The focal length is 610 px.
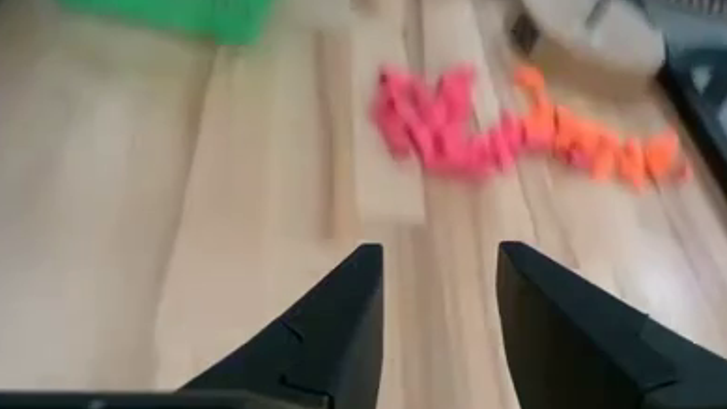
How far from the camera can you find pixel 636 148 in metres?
0.442

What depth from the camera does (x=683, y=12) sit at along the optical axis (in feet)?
9.084

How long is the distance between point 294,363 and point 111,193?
272 mm

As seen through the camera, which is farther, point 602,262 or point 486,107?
point 486,107

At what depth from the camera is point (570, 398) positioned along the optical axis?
75 millimetres

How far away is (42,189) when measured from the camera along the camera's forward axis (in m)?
0.300

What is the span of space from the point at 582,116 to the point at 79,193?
0.358 metres

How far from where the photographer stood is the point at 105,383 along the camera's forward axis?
0.252 m

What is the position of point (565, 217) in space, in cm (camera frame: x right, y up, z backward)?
(13.1, -0.8, -38.9)

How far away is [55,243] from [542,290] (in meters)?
0.259

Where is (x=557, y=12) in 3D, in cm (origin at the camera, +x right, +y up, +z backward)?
(16.6, 16.4, -50.0)

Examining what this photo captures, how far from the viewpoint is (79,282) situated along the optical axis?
0.902 ft

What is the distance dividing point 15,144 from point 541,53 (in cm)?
37.8

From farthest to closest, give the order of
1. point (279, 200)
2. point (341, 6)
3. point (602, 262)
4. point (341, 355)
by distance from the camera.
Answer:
point (341, 6) → point (602, 262) → point (279, 200) → point (341, 355)

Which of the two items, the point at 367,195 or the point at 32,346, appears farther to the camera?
the point at 367,195

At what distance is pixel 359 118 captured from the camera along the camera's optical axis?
396mm

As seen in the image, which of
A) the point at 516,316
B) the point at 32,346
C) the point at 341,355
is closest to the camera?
the point at 341,355

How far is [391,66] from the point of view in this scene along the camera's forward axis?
0.442 m

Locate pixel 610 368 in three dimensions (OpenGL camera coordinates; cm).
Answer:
(2.7, -1.8, -6.5)

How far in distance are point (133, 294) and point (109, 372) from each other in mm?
37

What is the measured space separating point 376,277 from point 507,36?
472 millimetres

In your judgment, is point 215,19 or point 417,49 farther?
point 417,49

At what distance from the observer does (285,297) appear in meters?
0.298
